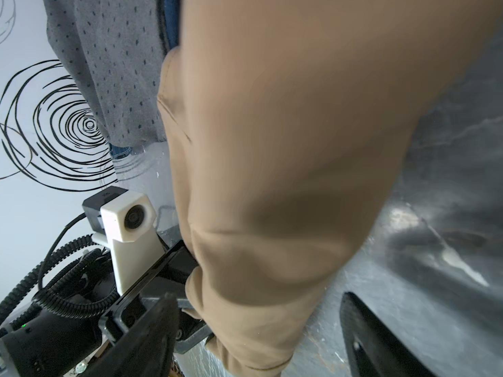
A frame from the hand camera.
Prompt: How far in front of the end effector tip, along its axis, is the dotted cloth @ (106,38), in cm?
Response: The dotted cloth @ (106,38) is 21.3 centimetres ahead.

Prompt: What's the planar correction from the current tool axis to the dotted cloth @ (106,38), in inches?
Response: It's 6.4 inches left and 4.0 inches up.

